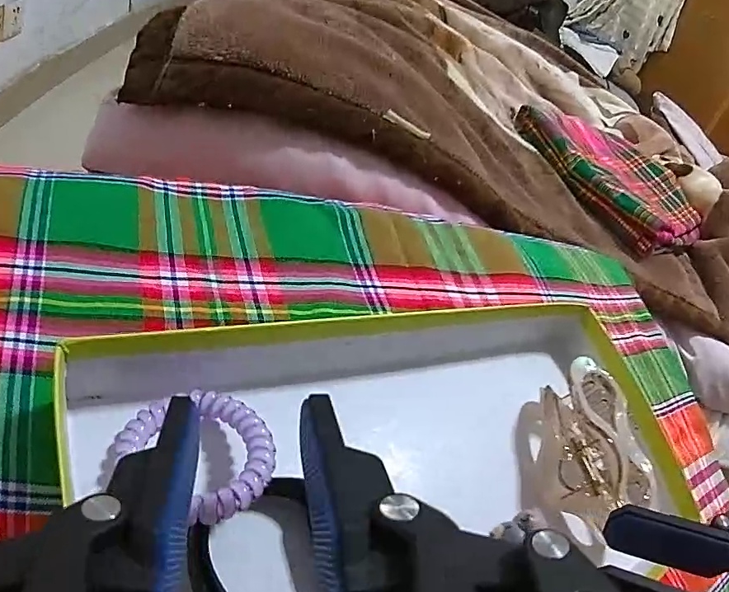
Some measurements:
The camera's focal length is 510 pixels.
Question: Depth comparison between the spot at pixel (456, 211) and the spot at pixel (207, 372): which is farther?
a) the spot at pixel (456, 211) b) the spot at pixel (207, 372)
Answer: a

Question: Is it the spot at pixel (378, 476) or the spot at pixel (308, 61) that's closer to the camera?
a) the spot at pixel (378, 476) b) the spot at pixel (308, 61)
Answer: a

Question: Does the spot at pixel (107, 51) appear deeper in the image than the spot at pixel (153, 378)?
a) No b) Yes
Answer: b

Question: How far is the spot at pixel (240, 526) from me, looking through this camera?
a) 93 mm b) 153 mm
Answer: b

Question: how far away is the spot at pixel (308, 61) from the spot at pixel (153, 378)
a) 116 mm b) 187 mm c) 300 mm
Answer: c

